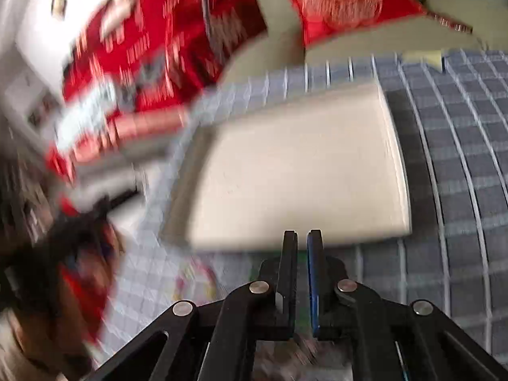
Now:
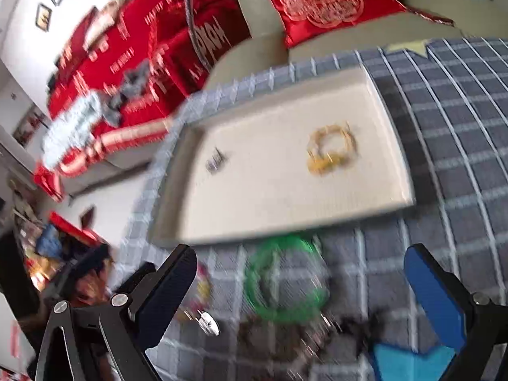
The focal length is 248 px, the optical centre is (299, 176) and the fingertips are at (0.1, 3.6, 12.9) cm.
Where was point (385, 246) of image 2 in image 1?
[383, 267]
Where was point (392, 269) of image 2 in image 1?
[387, 291]
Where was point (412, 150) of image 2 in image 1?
[417, 172]
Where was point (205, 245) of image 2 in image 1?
[212, 251]
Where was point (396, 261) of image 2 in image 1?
[392, 283]
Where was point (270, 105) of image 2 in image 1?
[282, 114]
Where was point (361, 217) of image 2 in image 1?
[359, 241]
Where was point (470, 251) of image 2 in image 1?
[463, 278]
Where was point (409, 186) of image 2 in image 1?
[408, 212]
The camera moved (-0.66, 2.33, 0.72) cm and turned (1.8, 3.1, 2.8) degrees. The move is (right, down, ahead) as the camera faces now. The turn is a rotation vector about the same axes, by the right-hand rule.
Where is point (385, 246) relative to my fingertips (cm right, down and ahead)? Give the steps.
Same point in image 1: (383, 267)
Lens distortion: too large to triangulate
Depth ≈ 19.5 cm
Right of the camera ≈ 7.3 cm
Down from the camera ≈ 5.9 cm
Offset = (right, down, depth) - fingertips = (7.3, 5.9, 19.5) - (0.1, 3.6, 12.9) = (7.2, 2.3, 6.6) cm
Between the fingers? no
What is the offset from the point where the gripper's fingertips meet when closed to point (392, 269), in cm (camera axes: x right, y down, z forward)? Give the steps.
Same point in image 1: (387, 291)
Lens distortion: too large to triangulate
Depth ≈ 18.2 cm
Right of the camera ≈ 7.6 cm
Down from the camera ≈ 7.6 cm
Offset = (right, down, depth) - fingertips = (7.6, 7.6, 18.2) - (0.1, 3.6, 12.9) = (7.5, 4.0, 5.3) cm
Between the fingers? no
